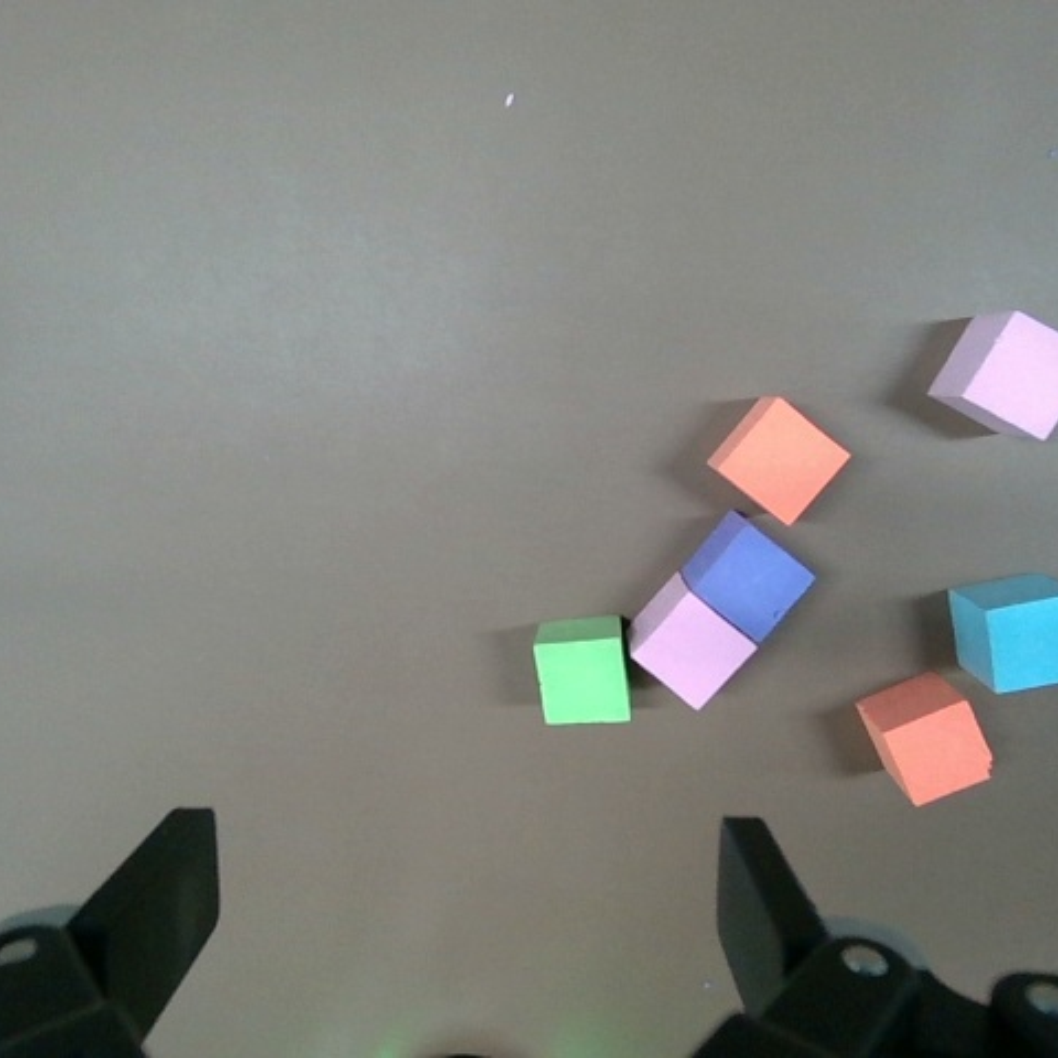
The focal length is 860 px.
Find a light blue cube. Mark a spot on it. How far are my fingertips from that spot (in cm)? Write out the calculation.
Where the fingertips would meet: at (469, 861), depth ≈ 16.4 cm
Light blue cube: at (1023, 633), depth ≈ 55.6 cm
Forward = object depth - fingertip depth = 55.6 - 16.4 = 39.2 cm
Right of the fingertips ≈ 33.9 cm
Down from the fingertips ≈ 0.0 cm
Distance = √(forward² + right² + down²) = √(39.2² + 33.9² + 0.0²) = 51.8 cm
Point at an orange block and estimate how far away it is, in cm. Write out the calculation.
Location: (776, 457)
Opposite edges: (739, 426), (819, 492)
Span in pixels = √((819 - 739)² + (492 - 426)²) = 104 px
Actual span ≈ 6.6 cm
Depth = focal length × actual span / span in pixels = 860 × 6.6 / 104 = 54.6 cm
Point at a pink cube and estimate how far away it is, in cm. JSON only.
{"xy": [1012, 373], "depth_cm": 52.7}
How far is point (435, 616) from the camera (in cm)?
65.2
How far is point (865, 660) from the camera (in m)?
0.631
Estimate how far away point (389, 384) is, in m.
0.623
